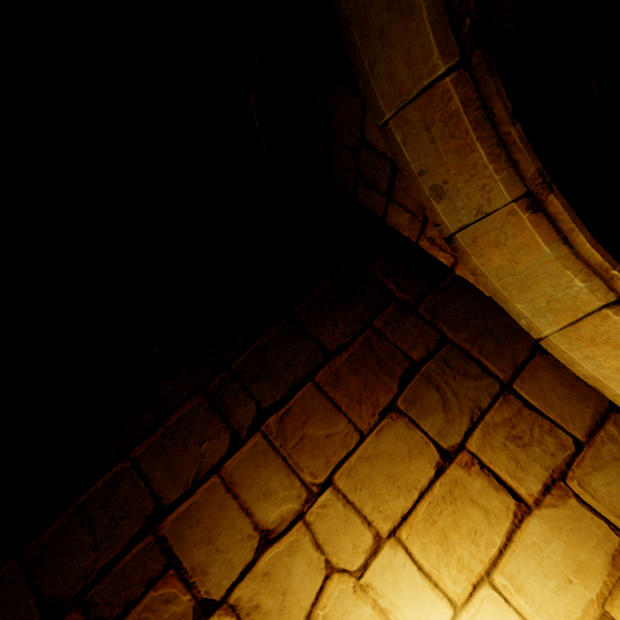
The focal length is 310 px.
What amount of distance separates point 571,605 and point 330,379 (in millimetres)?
1348

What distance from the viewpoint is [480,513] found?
1.42 m

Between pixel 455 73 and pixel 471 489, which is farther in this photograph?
pixel 471 489

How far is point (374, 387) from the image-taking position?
1662 millimetres

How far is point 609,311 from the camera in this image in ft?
4.09

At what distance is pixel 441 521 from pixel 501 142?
161 cm

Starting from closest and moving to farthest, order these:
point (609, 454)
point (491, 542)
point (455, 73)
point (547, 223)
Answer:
1. point (455, 73)
2. point (547, 223)
3. point (491, 542)
4. point (609, 454)

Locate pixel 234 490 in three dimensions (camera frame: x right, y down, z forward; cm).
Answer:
(-36, 88, 151)

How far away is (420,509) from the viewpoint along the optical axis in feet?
4.75

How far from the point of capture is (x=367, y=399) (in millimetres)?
1641

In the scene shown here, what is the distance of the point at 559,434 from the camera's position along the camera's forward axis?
1531 millimetres

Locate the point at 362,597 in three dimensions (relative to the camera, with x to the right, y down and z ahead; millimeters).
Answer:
(226, 1229, 1326)

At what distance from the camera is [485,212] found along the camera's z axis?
4.48 feet

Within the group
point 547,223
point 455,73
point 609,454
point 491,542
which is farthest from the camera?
point 609,454

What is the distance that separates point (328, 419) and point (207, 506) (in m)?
0.70

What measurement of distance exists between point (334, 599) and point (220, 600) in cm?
49

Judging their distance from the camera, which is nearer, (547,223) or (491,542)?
(547,223)

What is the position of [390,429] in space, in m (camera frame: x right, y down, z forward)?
(0.41, 0.61, 1.58)

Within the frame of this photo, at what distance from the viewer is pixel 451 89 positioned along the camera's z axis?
1130 millimetres

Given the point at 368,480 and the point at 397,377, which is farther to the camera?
the point at 397,377

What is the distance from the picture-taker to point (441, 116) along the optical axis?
1.23m

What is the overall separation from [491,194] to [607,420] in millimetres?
1289

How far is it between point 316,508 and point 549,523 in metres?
1.05
